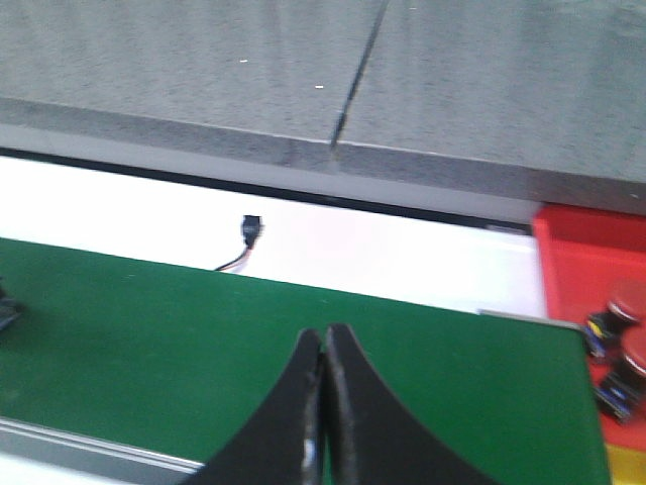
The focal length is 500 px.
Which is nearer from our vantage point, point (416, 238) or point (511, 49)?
point (416, 238)

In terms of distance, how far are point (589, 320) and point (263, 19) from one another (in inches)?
22.76

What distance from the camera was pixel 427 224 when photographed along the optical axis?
1.829 feet

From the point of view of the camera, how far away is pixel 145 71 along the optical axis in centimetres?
61.1

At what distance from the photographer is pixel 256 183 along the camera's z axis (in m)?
0.59

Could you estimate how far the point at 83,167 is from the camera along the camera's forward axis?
634 mm

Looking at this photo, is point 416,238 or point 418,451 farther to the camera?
point 416,238

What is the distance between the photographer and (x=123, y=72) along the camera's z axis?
609 mm

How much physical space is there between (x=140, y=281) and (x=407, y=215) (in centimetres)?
30.0

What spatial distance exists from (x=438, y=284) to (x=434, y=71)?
0.28 m

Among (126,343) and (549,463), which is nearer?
(549,463)

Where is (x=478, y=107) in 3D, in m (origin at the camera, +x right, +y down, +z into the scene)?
(0.177, -0.137, 0.557)

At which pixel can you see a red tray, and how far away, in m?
(595, 257), 0.519 m

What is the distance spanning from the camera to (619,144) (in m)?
0.50

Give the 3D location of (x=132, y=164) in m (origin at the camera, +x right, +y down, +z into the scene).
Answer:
(-0.231, -0.082, 0.616)

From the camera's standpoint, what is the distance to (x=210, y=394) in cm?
33.8

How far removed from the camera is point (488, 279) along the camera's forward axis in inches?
19.73

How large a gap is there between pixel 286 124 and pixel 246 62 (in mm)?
155
